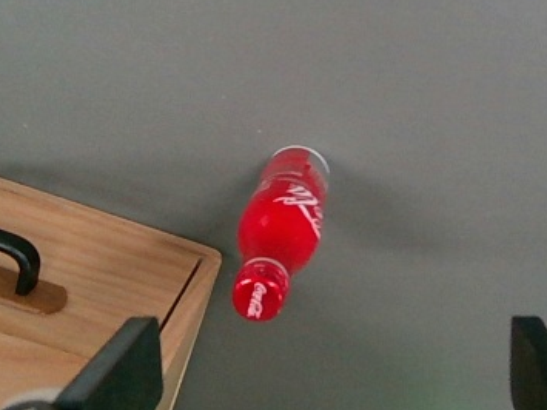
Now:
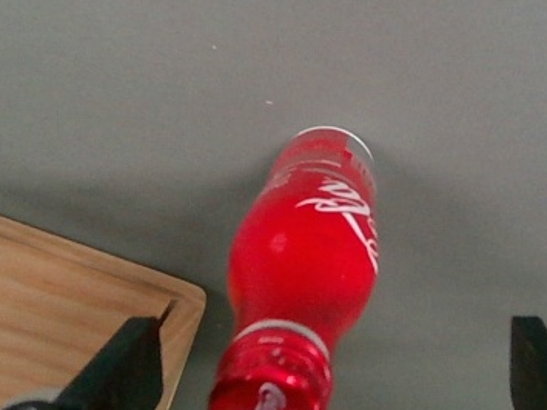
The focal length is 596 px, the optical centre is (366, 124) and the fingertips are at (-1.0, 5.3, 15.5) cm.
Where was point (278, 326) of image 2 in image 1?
[263, 260]
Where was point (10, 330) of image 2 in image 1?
[111, 274]
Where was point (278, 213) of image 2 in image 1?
[263, 205]
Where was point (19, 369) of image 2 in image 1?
[122, 294]
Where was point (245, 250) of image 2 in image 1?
[246, 225]
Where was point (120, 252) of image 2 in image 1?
[166, 228]
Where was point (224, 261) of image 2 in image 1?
[235, 231]
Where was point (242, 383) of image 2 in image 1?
[246, 283]
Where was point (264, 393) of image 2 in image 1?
[256, 287]
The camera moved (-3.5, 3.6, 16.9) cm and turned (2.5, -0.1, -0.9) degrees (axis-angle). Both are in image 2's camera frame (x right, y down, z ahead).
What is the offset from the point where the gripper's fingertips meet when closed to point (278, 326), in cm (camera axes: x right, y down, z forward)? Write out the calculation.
Same point in image 1: (263, 260)
Lens distortion: small
Without the rotation = (263, 260) rotated by (-2.5, 0.1, 0.9) degrees = (261, 286)
Disparity in y = 286 − 326 = -40 px
Pixels from centre = 286 − 124 = 162 px
Depth = (focal length × move down − pixels from centre × move ahead) ÷ disparity = (596 × 3.6 − 162 × 16.9) ÷ (-40) = (2145.6 − 2737.8) ÷ (-40) = -592.2 ÷ (-40) = 14.8 cm
Right of the camera = (x − centre x) × depth ÷ focal length = (278 − 366) × 14.8 ÷ 596 = -2.2 cm
Down from the camera = (y − centre y) × depth ÷ focal length = (326 − 124) × 14.8 ÷ 596 = 5.0 cm
From the fingertips = (right, down, depth) − fingertips = (-2.2, 5.0, 14.8) − (-1.0, 5.3, 15.5) = (-1.2, -0.3, -0.7) cm
Between the fingers? yes
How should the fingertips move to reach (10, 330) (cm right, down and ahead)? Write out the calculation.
Same point in image 1: (111, 274)
Lens distortion: small
Without the rotation = (111, 274) rotated by (-2.5, 0.1, 0.9) degrees = (107, 298)
Disparity in x = 107 − 10 = 97 px
Pixels from centre = 107 − 366 = -259 px
Depth = (focal length × move right − pixels from centre × move ahead) ÷ disparity = (596 × (-3.5) − (-259) × 16.9) ÷ 97 = (-2086 − (-4377.1)) ÷ 97 = 2291.1 ÷ 97 = 23.6 cm
Right of the camera ≈ -14.3 cm
Down from the camera ≈ 8.3 cm
From the fingertips = (right, down, depth) − fingertips = (-14.3, 8.3, 23.6) − (-1.0, 5.3, 15.5) = (-13.3, 3.0, 8.1) cm
Between the fingers? no
